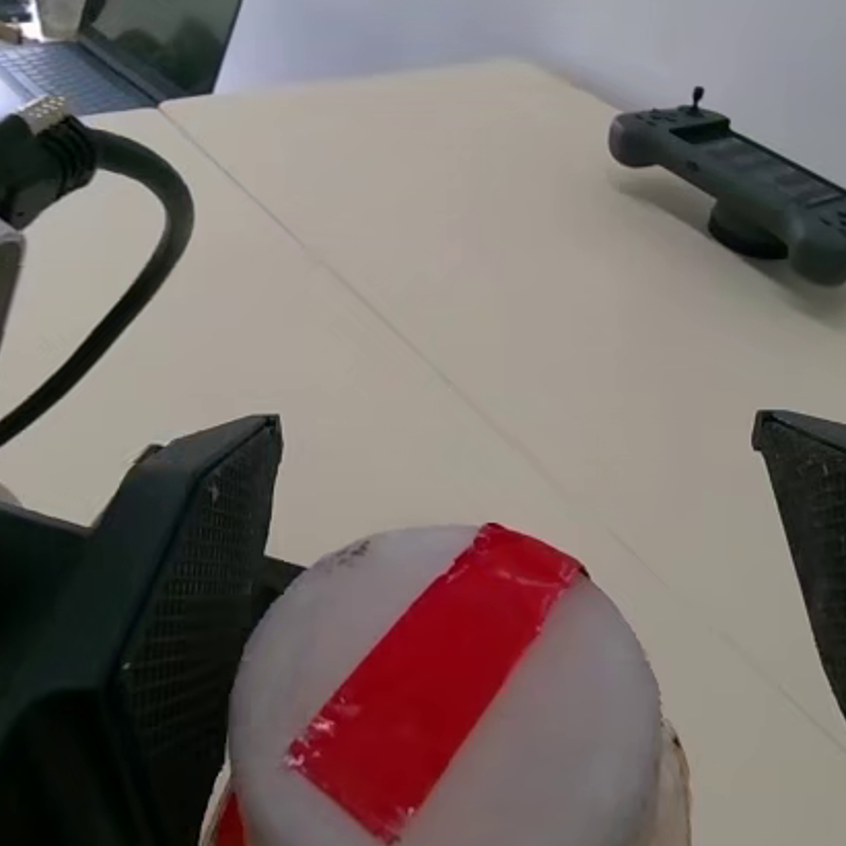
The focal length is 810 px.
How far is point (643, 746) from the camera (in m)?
0.071
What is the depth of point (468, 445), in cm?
38.0
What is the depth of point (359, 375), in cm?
40.9
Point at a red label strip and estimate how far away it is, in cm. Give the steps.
Position in the image: (381, 739)
Endpoints: (384, 634), (487, 707)
Size in the image = √((487 - 384)² + (707 - 634)²) = 126 px
Physical size ≈ 1.1 cm
Distance from the camera = focal length · physical size / size in the image = 810 · 1.1 / 126 = 7.1 cm
